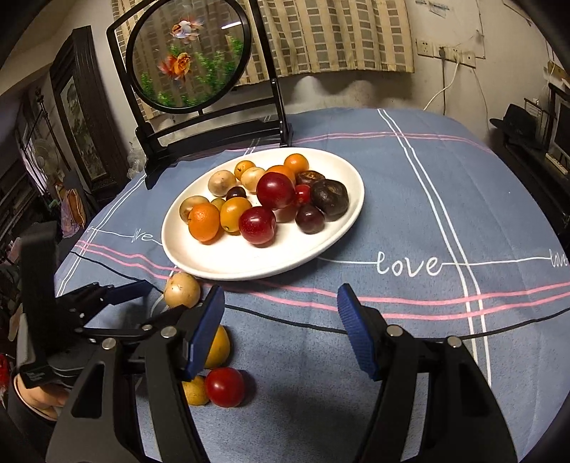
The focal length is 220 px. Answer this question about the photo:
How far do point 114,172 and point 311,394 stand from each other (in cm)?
168.9

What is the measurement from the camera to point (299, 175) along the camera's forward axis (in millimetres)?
280

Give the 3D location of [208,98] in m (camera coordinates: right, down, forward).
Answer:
(-0.152, -0.280, 0.377)

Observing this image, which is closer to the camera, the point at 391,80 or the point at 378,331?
the point at 378,331

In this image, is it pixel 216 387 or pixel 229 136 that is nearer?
pixel 216 387

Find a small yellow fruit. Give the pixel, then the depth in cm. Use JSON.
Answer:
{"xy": [194, 392], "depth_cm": 12.2}

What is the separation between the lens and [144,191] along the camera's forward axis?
450mm

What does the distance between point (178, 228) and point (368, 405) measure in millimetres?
286

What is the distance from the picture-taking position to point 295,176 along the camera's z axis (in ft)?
0.96

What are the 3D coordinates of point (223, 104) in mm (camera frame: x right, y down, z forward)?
(-308, -680, 988)

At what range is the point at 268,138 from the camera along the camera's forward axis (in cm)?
47.7

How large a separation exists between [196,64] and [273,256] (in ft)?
1.34

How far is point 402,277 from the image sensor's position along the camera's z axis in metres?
0.17

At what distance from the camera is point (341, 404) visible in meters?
0.12

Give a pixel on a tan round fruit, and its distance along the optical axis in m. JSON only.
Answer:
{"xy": [182, 289], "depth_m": 0.191}

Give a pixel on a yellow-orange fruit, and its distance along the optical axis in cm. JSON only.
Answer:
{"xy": [218, 347], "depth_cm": 14.5}

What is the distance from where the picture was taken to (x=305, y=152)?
0.33m

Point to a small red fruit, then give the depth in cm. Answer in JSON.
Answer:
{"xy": [224, 387], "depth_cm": 12.1}

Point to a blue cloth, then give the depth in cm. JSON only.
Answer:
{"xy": [445, 214], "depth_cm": 20.0}

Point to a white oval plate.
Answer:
(249, 265)

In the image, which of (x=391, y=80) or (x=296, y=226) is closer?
(x=296, y=226)

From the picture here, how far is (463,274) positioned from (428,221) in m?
0.07

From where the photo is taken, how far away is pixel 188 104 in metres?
0.39
